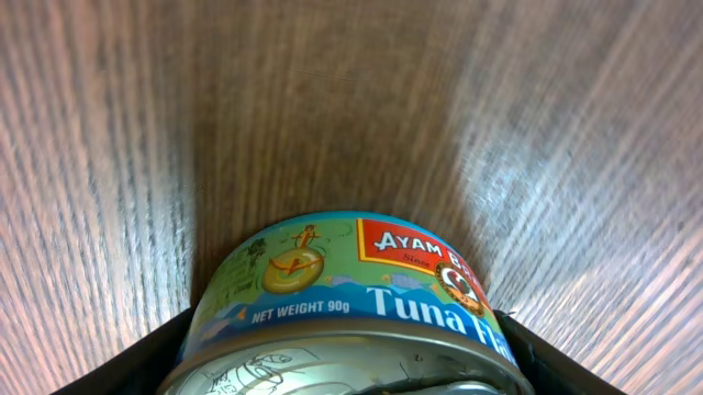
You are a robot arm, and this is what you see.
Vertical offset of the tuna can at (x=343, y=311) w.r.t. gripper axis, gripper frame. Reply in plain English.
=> 29 mm up relative to the gripper axis.
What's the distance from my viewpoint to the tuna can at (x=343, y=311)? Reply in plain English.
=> Maybe 60 mm.
